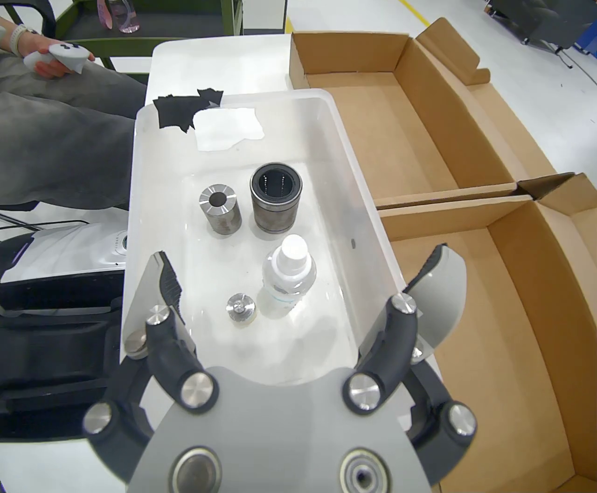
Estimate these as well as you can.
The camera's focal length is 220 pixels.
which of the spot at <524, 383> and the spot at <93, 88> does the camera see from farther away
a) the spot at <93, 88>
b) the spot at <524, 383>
a
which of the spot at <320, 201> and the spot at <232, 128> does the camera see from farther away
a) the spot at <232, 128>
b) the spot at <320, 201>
b
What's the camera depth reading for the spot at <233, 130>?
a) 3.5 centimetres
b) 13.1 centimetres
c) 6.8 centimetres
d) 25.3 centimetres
d
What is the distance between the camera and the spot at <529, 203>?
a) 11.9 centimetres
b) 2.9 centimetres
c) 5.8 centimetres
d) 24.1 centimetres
d
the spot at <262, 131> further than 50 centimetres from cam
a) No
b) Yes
a
